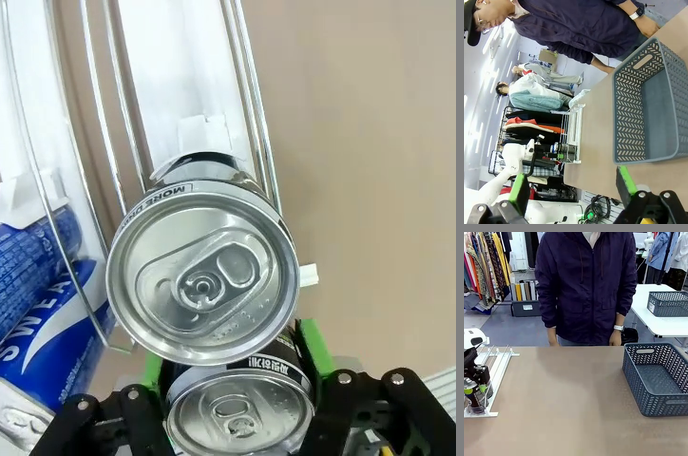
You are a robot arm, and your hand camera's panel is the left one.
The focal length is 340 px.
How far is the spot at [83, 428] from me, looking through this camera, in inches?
3.2 in
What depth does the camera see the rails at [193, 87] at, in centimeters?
21.0 cm
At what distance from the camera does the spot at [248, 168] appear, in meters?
0.225 m
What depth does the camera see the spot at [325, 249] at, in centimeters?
25.1 cm
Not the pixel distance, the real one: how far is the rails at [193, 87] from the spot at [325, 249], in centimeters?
14.9 cm
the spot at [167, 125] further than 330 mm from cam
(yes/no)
no
